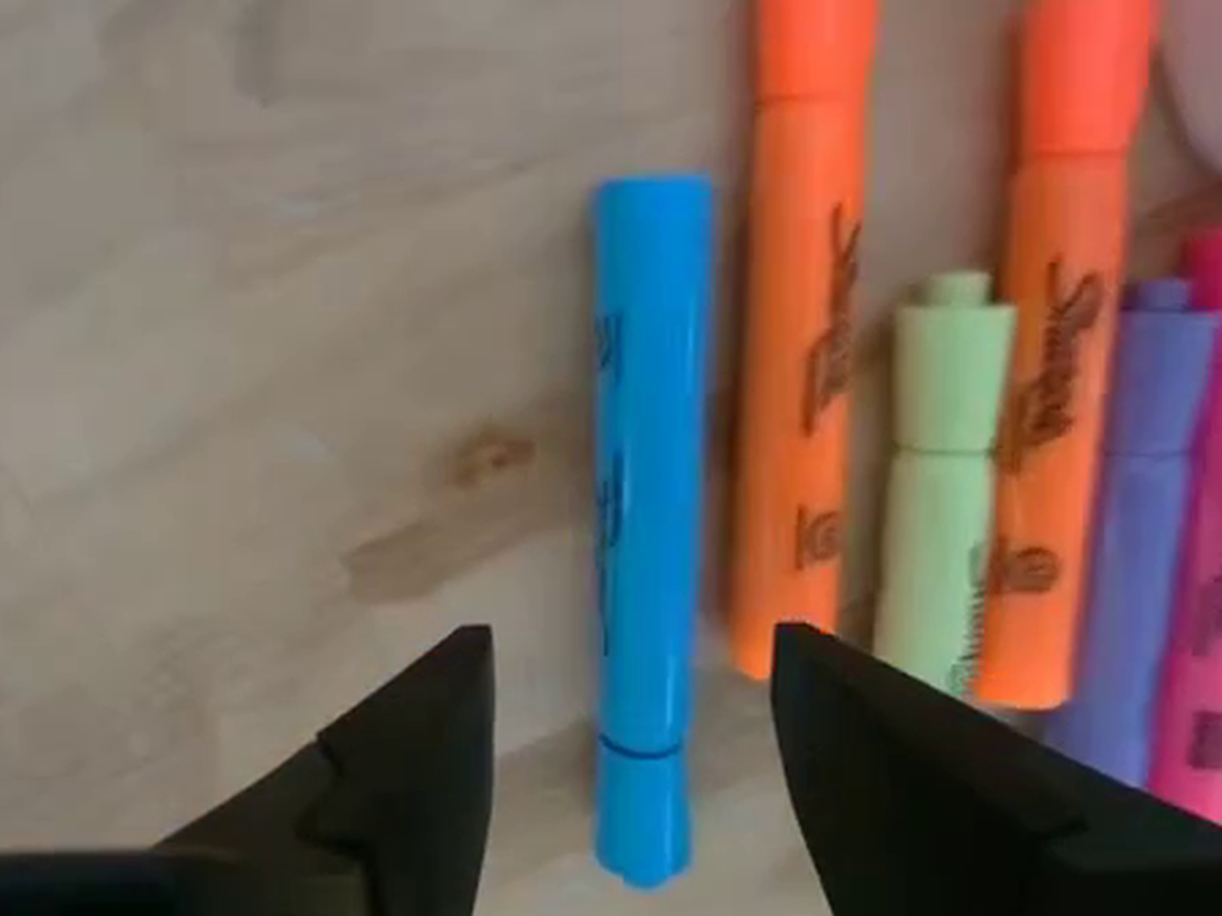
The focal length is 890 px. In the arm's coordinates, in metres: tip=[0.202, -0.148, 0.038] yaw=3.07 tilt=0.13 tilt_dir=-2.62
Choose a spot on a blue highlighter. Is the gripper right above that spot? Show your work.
Blue highlighter: at (649, 520)
Spot straight below the gripper: (567, 523)
Error right in the picture ~ 0.012 m
Error up in the picture ~ 0.005 m
Picture right, in the arm's axes = (cos(yaw), sin(yaw)) = (cos(3.07), sin(3.07)) = (-0.997, 0.072)
Picture up, in the arm's axes = (-sin(yaw), cos(yaw)) = (-0.072, -0.997)
Move = error right * picture right + error up * picture up = 0.012 * (-0.997, 0.072) + 0.005 * (-0.072, -0.997) = (-0.012, -0.004) m
Goal = tip + move = (0.202, -0.148) + (-0.012, -0.004) = (0.190, -0.152) m
Distance to move = sqrt((-0.012)**2 + (-0.004)**2) = 0.013 m
Lined up (within 0.02 m)? 0.013 < 0.02, so yes
